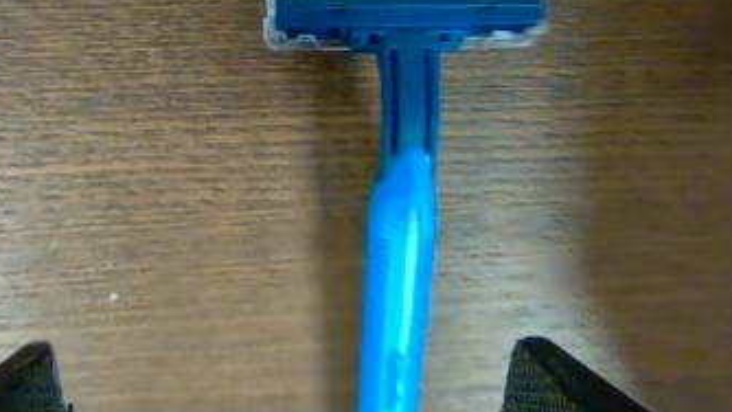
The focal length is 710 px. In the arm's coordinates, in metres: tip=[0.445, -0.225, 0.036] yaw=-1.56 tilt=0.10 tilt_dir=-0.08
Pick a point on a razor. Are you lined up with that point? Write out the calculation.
Razor: pixel (399, 257)
Spot straight below the gripper: (286, 230)
Error right in the image ≈ 0.019 m
Error up in the image ≈ 0.005 m, after correcting for the viewing angle (in raw pixels, the point is below the landing spot)
Image right, in the arm's axes = (cos(yaw), sin(yaw)) = (cos(-1.56), sin(-1.56)) = (0.011, -1.000)
Image up, in the arm's axes = (-sin(yaw), cos(yaw)) = (1.000, 0.011)
Move = error right * image right + error up * image up = 0.019 * (0.011, -1.000) + 0.005 * (1.000, 0.011) = (0.005, -0.019) m
Goal = tip + move = (0.445, -0.225) + (0.005, -0.019) = (0.450, -0.244) m
Length of the move = sqrt(0.005^2 + (-0.019)^2) = 0.01965 m
Lined up (within 0.02 m)? 0.01965 < 0.02, so yes
